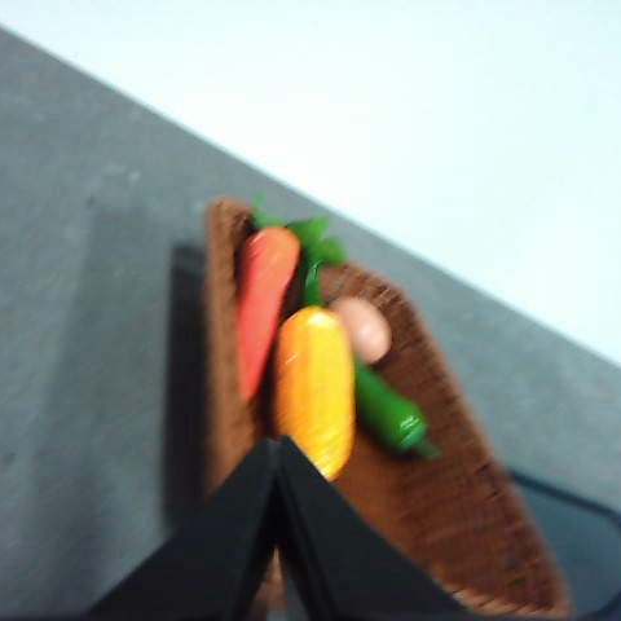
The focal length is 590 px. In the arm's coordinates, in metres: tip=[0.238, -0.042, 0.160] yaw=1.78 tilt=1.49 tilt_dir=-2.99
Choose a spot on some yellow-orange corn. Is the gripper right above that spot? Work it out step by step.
Yellow-orange corn: at (315, 386)
Where the gripper would land: below the picture
Error right in the picture: about 0.071 m
Error up in the picture: about 0.181 m
Picture right, in the arm's axes = (cos(yaw), sin(yaw)) = (cos(1.78), sin(1.78)) = (-0.208, 0.978)
Picture up, in the arm's axes = (-sin(yaw), cos(yaw)) = (-0.978, -0.208)
Move = error right * picture right + error up * picture up = 0.071 * (-0.208, 0.978) + 0.181 * (-0.978, -0.208) = (-0.192, 0.032) m
Target = tip + move = (0.238, -0.042) + (-0.192, 0.032) = (0.046, -0.010) m
Distance to move = sqrt((-0.192)^2 + 0.032^2) = 0.195 m
Lined up (within 0.02 m)? 0.195 >= 0.02, so no
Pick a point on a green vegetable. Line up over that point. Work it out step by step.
Green vegetable: at (390, 412)
Where the gripper would land: below the picture
Error right in the picture: about 0.139 m
Error up in the picture: about 0.218 m
Picture right, in the arm's axes = (cos(yaw), sin(yaw)) = (cos(1.78), sin(1.78)) = (-0.208, 0.978)
Picture up, in the arm's axes = (-sin(yaw), cos(yaw)) = (-0.978, -0.208)
Move = error right * picture right + error up * picture up = 0.139 * (-0.208, 0.978) + 0.218 * (-0.978, -0.208) = (-0.242, 0.091) m
Target = tip + move = (0.238, -0.042) + (-0.242, 0.091) = (-0.004, 0.049) m
Distance to move = sqrt((-0.242)^2 + 0.091^2) = 0.259 m
Already lined up (within 0.02 m)? 0.259 >= 0.02, so no
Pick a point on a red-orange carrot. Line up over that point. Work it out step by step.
Red-orange carrot: at (267, 302)
Where the gripper would land: below the picture
Error right in the picture: about 0.038 m
Error up in the picture: about 0.252 m
Picture right, in the arm's axes = (cos(yaw), sin(yaw)) = (cos(1.78), sin(1.78)) = (-0.208, 0.978)
Picture up, in the arm's axes = (-sin(yaw), cos(yaw)) = (-0.978, -0.208)
Move = error right * picture right + error up * picture up = 0.038 * (-0.208, 0.978) + 0.252 * (-0.978, -0.208) = (-0.254, -0.015) m
Target = tip + move = (0.238, -0.042) + (-0.254, -0.015) = (-0.016, -0.057) m
Distance to move = sqrt((-0.254)^2 + (-0.015)^2) = 0.254 m
Already lined up (within 0.02 m)? 0.254 >= 0.02, so no
